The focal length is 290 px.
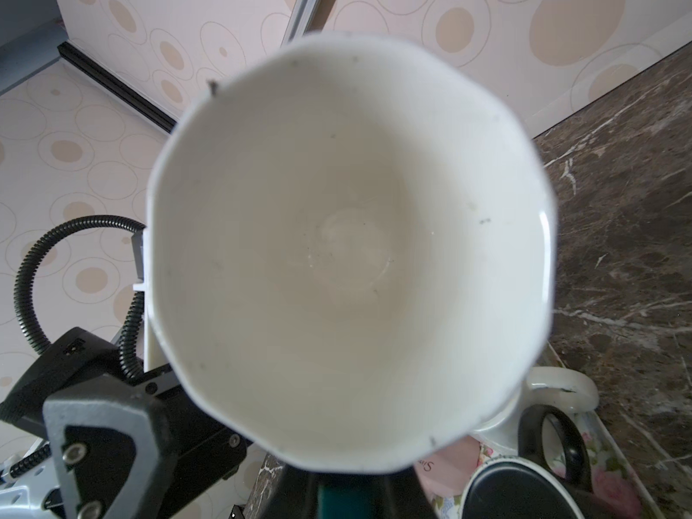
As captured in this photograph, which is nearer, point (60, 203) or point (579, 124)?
point (579, 124)

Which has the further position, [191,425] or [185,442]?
[191,425]

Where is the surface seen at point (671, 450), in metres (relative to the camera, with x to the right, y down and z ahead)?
(0.222, 0.122, 0.195)

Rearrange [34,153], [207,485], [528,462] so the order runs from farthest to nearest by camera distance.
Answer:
[34,153] > [207,485] > [528,462]

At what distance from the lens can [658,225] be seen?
0.885 ft

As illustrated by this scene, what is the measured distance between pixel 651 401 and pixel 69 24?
121.1 centimetres

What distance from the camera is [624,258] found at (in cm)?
27.9

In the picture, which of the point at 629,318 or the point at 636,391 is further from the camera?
the point at 629,318

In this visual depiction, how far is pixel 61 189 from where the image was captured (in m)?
0.697

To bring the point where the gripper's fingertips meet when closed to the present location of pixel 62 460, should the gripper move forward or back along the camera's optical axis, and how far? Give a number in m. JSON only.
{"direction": "forward", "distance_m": 0.019}

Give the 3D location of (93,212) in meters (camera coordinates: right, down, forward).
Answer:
(-0.620, -0.109, 0.720)

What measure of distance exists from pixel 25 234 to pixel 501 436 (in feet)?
3.100

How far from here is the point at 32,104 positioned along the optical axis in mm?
701

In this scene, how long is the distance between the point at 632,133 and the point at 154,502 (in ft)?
1.681

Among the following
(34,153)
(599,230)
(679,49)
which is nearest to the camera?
(599,230)

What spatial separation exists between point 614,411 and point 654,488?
0.048m

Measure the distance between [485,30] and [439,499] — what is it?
1.942ft

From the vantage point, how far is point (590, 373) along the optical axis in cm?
25.4

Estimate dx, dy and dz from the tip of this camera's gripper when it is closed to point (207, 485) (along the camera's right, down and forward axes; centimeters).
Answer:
(-6.8, 5.3, 4.8)

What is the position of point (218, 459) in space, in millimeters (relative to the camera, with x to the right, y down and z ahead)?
(-62, 91, 143)

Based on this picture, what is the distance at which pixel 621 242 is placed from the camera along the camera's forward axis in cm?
28.9

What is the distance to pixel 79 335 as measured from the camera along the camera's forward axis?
0.191m

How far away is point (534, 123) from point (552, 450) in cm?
48.4

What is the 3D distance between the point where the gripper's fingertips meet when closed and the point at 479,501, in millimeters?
156

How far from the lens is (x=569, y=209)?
359 mm

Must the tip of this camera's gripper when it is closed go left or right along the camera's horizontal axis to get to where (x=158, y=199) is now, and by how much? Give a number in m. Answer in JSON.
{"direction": "left", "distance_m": 0.041}

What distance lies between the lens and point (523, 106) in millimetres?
494
